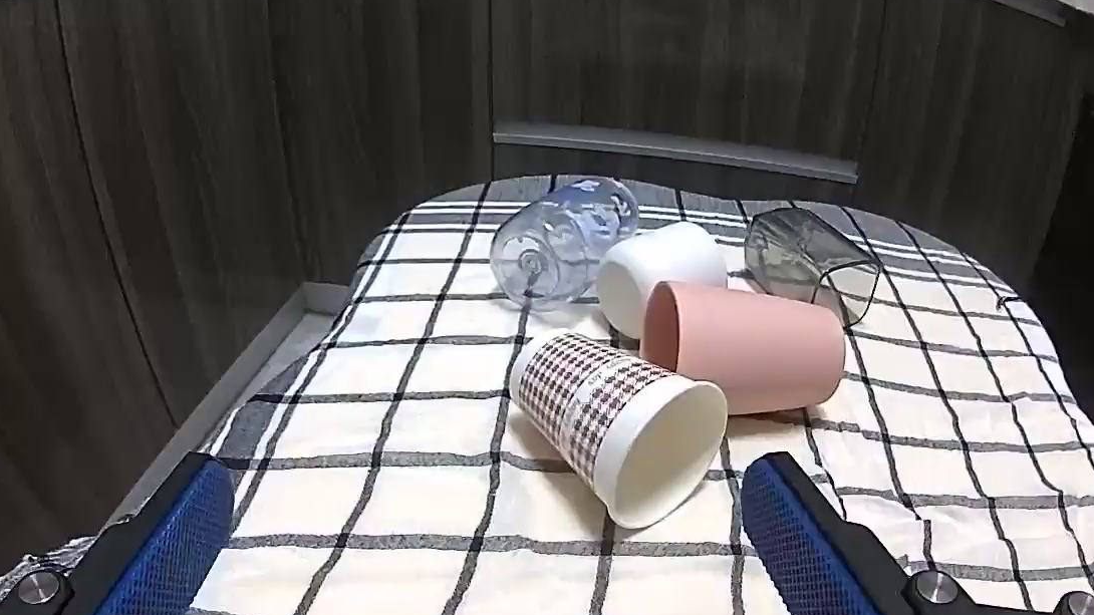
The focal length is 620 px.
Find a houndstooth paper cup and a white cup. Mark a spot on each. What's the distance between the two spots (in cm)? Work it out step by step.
Houndstooth paper cup: pixel (614, 424), depth ≈ 24.4 cm
White cup: pixel (659, 264), depth ≈ 36.0 cm
Gap in the image plane ≈ 8.6 cm
Depth gap = 36.0 - 24.4 = 11.6 cm
Distance = √(gap in the image plane² + depth gap²) = √(8.6² + 11.6²) = 14.4 cm
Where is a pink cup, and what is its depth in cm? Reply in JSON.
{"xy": [745, 344], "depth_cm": 29.2}
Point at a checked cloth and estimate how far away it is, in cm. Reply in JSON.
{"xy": [454, 605], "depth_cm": 23.0}
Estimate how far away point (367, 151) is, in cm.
102.3
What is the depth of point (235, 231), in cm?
94.8
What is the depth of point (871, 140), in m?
0.802
